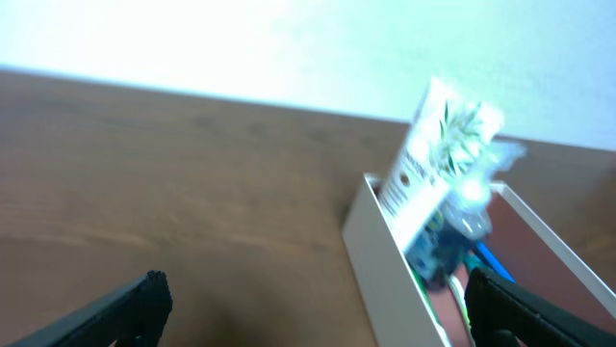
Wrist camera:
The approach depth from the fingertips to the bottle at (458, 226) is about 17 cm.
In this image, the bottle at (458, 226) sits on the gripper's right.
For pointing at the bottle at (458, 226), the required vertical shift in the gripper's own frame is down.
